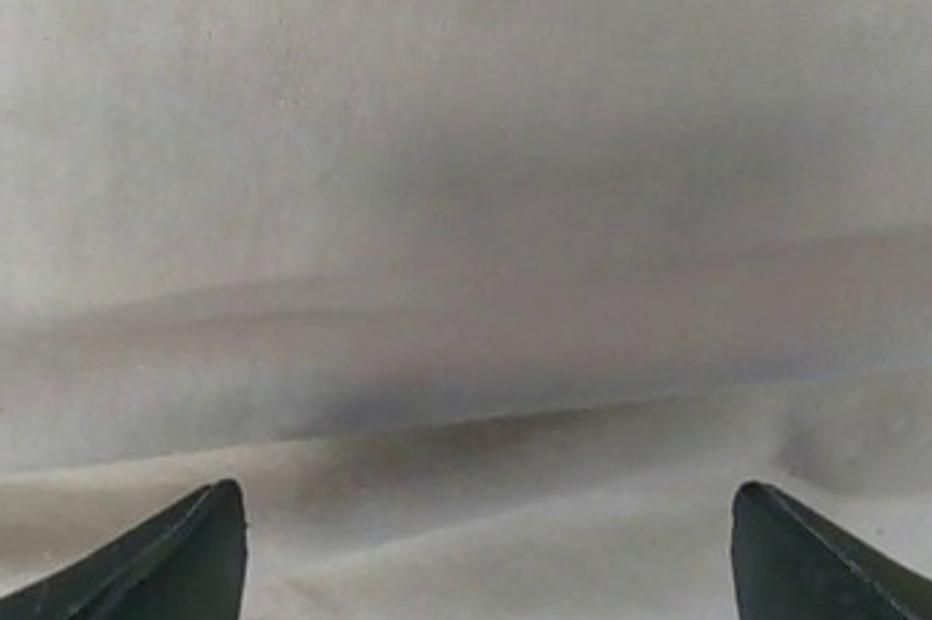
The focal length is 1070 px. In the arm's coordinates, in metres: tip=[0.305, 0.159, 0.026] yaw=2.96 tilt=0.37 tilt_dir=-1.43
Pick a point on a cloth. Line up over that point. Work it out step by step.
Cloth: pixel (494, 136)
Going straight down, the gripper lands at: (501, 439)
Offset right in the image: about -0.001 m
Offset up in the image: about 0.049 m
Image right, in the arm's axes = (cos(yaw), sin(yaw)) = (cos(2.96), sin(2.96)) = (-0.984, 0.181)
Image up, in the arm's axes = (-sin(yaw), cos(yaw)) = (-0.181, -0.984)
Move = offset right * image right + offset up * image up = -0.001 * (-0.984, 0.181) + 0.049 * (-0.181, -0.984) = (-0.008, -0.048) m
Target = tip + move = (0.305, 0.159) + (-0.008, -0.048) = (0.297, 0.111) m
Distance to move = sqrt((-0.008)^2 + (-0.048)^2) = 0.049 m
Already lined up (within 0.02 m)? 0.049 >= 0.02, so no
